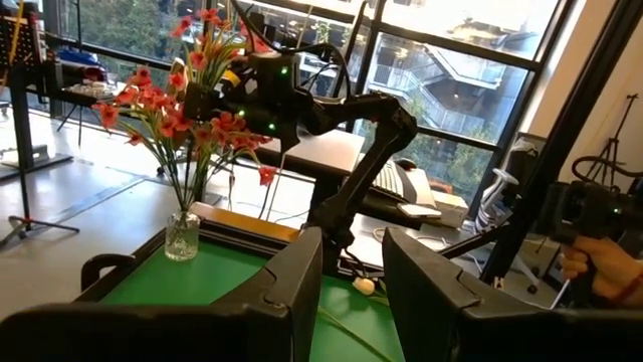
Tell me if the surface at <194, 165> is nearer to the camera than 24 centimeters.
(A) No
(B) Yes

A

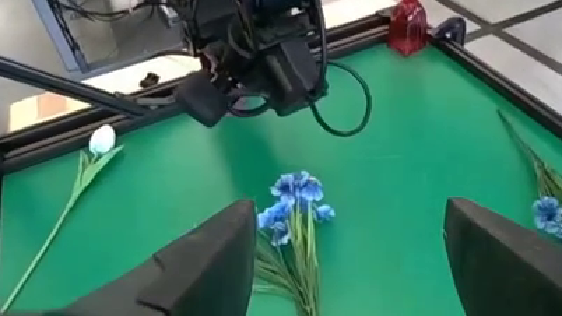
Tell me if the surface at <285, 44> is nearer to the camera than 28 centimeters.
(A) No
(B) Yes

A

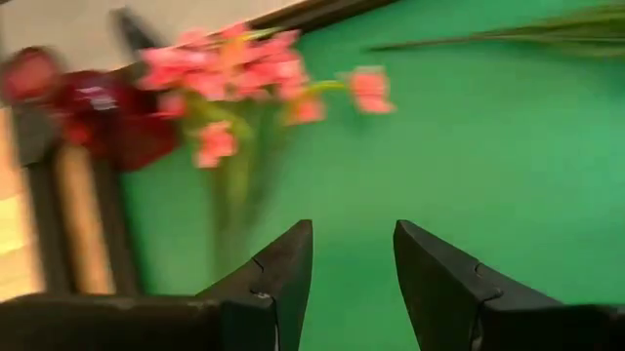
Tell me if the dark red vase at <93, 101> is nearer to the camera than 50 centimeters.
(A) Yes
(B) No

A

